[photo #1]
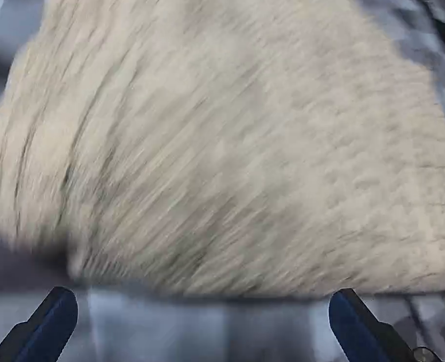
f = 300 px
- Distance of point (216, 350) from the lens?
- 15 cm.
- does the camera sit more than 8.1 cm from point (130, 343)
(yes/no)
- Yes.
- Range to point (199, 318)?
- 15 cm.
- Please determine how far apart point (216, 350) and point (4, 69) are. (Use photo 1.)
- 22 cm.
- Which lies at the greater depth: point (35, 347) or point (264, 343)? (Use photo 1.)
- Point (264, 343).
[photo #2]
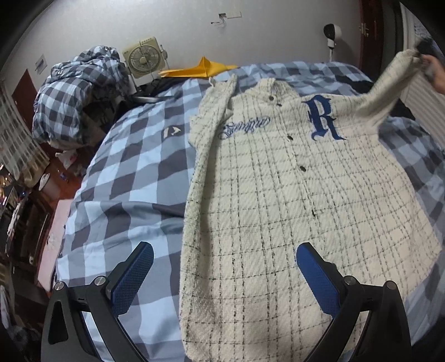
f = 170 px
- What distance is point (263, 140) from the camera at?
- 38 cm.
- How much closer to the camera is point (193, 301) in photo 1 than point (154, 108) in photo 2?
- 48 cm.
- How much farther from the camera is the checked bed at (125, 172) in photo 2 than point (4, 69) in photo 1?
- 28 cm.
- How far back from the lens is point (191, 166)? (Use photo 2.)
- 37 cm.
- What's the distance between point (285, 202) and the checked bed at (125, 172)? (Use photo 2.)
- 42 cm.
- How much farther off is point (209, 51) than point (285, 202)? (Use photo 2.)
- 117 cm.
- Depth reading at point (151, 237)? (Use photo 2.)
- 29 cm.
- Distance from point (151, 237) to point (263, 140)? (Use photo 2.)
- 31 cm.
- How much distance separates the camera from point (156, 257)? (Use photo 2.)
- 27 cm.
